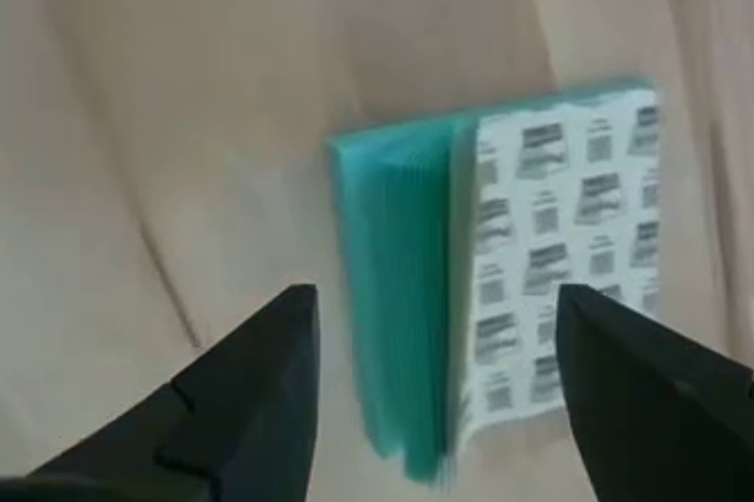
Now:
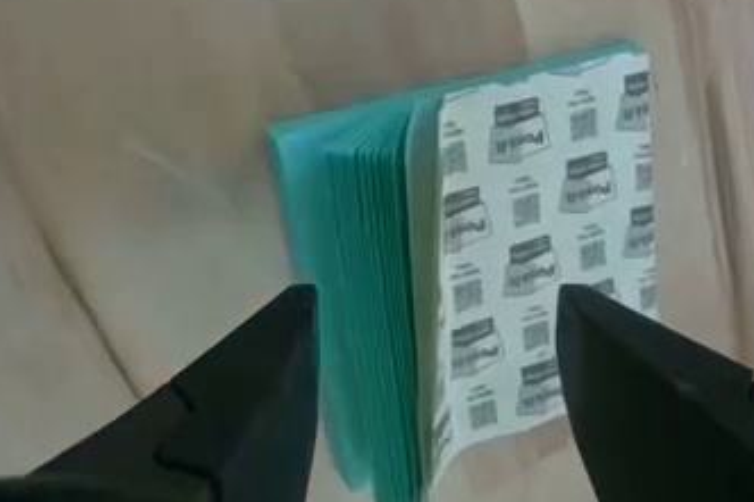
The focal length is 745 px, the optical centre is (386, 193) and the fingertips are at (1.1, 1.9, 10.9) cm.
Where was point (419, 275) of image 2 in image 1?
[454, 272]
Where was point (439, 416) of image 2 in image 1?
[463, 397]
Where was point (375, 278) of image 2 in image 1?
[416, 273]
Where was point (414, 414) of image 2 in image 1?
[443, 391]
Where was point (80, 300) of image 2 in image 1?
[164, 279]
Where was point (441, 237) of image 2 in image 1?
[473, 240]
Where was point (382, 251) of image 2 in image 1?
[424, 249]
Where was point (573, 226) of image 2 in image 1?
[586, 236]
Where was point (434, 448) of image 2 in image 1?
[458, 423]
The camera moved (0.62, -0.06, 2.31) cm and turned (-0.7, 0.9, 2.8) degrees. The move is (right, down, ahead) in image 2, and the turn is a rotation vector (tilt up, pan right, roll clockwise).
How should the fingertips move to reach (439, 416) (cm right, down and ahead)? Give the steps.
Same point in image 1: (463, 397)
Lens distortion: small
Without the rotation = (463, 397) rotated by (0.7, -0.9, -2.8) degrees = (461, 383)
Parallax in y = 383 − 416 = -33 px
Pixels from centre = 383 − 193 = 190 px
Depth = (focal length × move down − pixels from centre × move ahead) ÷ parallax = (745 × (-0.06) − 190 × 2.31) ÷ (-33) = (-44.7 − 438.9) ÷ (-33) = -483.6 ÷ (-33) = 14.7 cm
Right of the camera = (x − centre x) × depth ÷ focal length = (439 − 386) × 14.7 ÷ 745 = 1.0 cm
Down from the camera = (y − centre y) × depth ÷ focal length = (416 − 193) × 14.7 ÷ 745 = 4.4 cm
Offset = (right, down, depth) − fingertips = (1.0, 4.4, 14.7) − (1.1, 1.9, 10.9) = (-0.1, 2.5, 3.8) cm
Between the fingers? no
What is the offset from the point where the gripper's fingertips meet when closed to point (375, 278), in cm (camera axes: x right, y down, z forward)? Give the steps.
Same point in image 1: (416, 273)
Lens distortion: small
Without the rotation = (416, 273) rotated by (0.7, -0.9, -2.8) degrees = (408, 262)
Parallax in x = 408 − 375 = 33 px
Pixels from centre = 408 − 386 = 22 px
Depth = (focal length × move right − pixels from centre × move ahead) ÷ parallax = (745 × 0.62 − 22 × 2.31) ÷ 33 = (461.9 − 50.82) ÷ 33 = 411.08 ÷ 33 = 12.5 cm
Right of the camera = (x − centre x) × depth ÷ focal length = (375 − 386) × 12.5 ÷ 745 = -0.2 cm
Down from the camera = (y − centre y) × depth ÷ focal length = (278 − 193) × 12.5 ÷ 745 = 1.4 cm
Offset = (right, down, depth) − fingertips = (-0.2, 1.4, 12.5) − (1.1, 1.9, 10.9) = (-1.3, -0.5, 1.6) cm
Between the fingers? no
